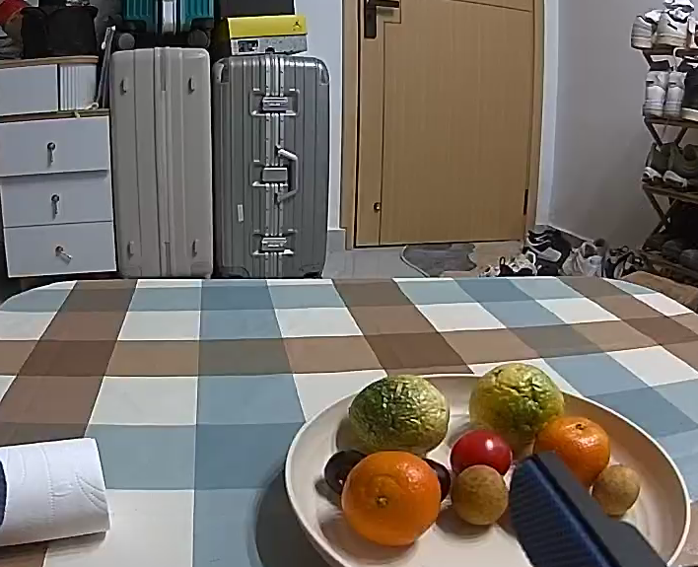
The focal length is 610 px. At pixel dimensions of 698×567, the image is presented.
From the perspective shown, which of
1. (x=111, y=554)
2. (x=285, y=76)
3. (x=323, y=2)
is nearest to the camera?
(x=111, y=554)

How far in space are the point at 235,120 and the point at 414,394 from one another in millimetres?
1607

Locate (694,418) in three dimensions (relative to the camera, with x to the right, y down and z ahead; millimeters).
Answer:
(262, 99, 393)

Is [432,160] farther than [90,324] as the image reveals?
Yes

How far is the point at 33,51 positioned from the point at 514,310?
6.070ft

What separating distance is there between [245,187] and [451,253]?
3.514 feet

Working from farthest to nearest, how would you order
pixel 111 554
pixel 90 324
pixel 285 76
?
1. pixel 285 76
2. pixel 90 324
3. pixel 111 554

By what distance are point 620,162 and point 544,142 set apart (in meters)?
0.463

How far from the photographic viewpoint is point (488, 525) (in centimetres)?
29.5

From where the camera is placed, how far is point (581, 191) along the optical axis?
2.746 meters

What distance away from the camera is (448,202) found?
106.60 inches

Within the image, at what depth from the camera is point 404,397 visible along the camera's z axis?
33.7cm

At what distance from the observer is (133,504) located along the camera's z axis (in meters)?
0.296

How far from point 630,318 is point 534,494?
0.536m

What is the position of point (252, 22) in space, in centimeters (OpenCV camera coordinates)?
(-28.8, -83.7, 179.8)

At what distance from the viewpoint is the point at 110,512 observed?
287 millimetres

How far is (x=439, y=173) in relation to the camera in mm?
2655

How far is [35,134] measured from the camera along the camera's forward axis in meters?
1.684

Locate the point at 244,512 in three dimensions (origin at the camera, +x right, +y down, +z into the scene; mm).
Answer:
(-53, 122, 304)

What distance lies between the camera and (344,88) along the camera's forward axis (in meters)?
2.430

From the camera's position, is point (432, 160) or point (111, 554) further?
point (432, 160)

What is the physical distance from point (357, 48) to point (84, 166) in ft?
4.077

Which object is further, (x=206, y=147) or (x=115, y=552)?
(x=206, y=147)
